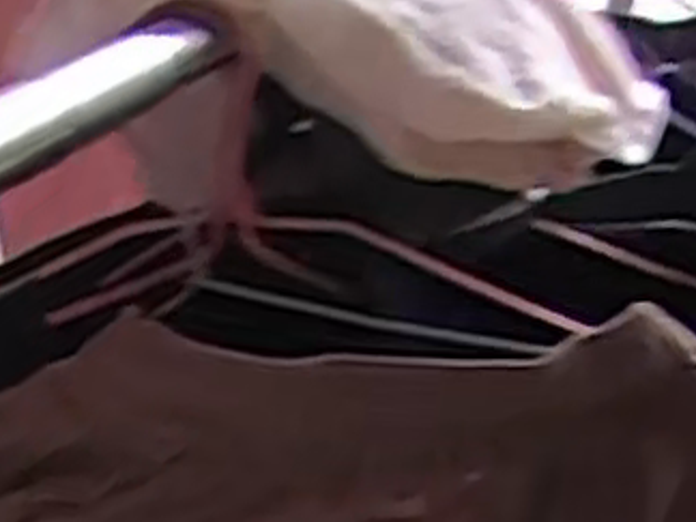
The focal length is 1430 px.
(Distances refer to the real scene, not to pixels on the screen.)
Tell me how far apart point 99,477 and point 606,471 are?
0.606 ft

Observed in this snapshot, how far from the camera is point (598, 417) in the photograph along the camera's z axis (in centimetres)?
50.4

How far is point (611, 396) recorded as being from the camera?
502 millimetres

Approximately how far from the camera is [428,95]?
0.524 m

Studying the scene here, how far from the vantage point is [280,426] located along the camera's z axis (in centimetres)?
50.5

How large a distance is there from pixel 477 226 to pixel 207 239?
11.5cm

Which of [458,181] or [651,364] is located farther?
[458,181]

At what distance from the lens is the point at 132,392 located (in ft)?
1.714

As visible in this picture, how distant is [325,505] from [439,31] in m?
0.179

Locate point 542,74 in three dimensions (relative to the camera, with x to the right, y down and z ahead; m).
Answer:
(0.075, -0.072, 0.556)

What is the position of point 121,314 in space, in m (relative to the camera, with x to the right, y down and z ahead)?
(-0.086, 0.020, 0.542)

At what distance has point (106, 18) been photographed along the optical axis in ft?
1.637

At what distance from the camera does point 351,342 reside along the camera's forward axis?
0.510m

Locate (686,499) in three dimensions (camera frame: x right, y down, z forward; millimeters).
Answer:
(118, 83, 509)

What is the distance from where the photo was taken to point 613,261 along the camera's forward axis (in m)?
0.602

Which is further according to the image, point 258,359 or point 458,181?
point 458,181

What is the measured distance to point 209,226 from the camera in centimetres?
53.9

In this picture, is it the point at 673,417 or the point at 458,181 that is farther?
the point at 458,181

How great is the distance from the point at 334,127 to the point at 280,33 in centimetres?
4.4

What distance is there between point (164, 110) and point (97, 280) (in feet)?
0.294

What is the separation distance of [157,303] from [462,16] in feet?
0.523
